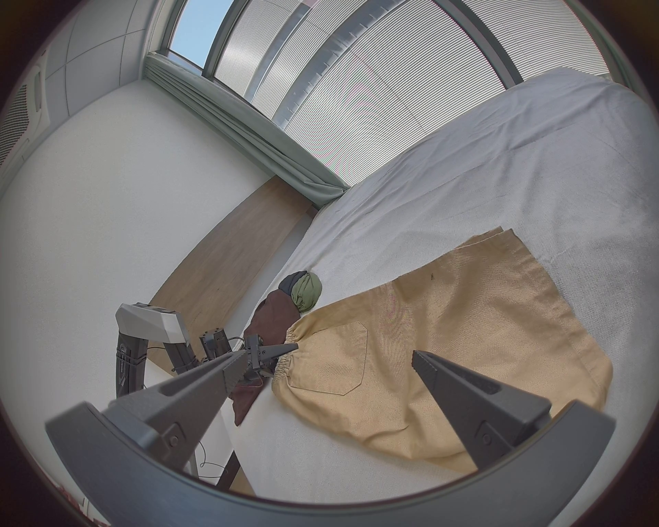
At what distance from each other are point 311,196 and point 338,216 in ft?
1.69

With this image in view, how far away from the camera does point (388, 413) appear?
0.546 ft

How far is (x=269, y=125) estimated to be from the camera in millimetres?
1007

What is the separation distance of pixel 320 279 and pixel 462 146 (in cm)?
63.6

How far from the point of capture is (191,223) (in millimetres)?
894

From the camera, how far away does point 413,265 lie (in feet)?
0.99

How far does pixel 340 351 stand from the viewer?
0.28 m

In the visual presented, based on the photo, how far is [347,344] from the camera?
0.28m

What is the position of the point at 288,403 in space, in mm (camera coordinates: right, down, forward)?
(-68, 237, 251)

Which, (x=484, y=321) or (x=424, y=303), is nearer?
(x=484, y=321)

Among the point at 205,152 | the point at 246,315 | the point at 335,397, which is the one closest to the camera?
the point at 335,397

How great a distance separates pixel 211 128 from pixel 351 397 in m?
1.90

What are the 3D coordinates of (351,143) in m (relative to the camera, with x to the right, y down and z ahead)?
(0.156, -0.802, 1.044)

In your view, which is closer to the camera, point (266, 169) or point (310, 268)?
point (310, 268)

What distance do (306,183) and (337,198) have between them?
25.8 cm

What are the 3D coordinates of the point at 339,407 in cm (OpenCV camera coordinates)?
(1.5, 18.1, 18.9)

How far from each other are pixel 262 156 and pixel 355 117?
709 mm

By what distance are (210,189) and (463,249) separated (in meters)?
1.36

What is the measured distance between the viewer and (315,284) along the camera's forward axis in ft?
1.76

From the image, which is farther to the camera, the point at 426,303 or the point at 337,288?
the point at 337,288

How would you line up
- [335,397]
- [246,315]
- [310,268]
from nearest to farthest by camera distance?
1. [335,397]
2. [310,268]
3. [246,315]

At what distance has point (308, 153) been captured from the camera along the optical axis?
3.698 feet

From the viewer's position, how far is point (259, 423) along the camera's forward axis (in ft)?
1.00
